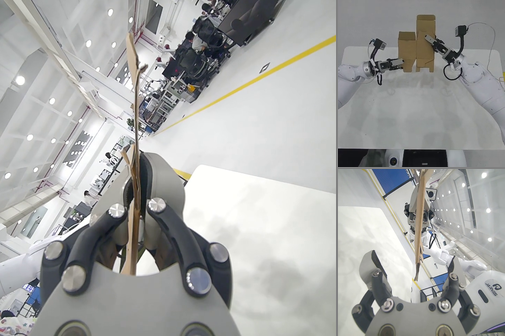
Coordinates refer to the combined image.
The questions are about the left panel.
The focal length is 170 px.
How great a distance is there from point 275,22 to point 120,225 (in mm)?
2771

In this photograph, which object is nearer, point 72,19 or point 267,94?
point 267,94

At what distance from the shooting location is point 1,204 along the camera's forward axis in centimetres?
418.9

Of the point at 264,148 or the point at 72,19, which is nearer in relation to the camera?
the point at 264,148

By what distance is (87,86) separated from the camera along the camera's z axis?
4646 millimetres

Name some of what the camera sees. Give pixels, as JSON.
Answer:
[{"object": "carton", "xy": [135, 110]}]

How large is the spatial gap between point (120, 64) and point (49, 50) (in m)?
3.145

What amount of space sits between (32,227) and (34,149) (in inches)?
111.42

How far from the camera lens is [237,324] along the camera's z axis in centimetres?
26.0

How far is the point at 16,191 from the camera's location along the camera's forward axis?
4.690 m

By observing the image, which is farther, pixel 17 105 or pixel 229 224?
pixel 17 105

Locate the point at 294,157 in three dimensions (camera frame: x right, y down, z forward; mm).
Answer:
(655, -57, 896)

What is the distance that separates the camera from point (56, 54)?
341.2 centimetres

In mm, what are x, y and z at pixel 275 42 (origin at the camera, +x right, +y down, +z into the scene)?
(1079, -1253, 1619)

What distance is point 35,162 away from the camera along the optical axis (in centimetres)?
509.5

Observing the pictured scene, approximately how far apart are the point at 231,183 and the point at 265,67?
164.9cm

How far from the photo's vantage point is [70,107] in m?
5.617

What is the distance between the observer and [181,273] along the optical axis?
0.207 ft
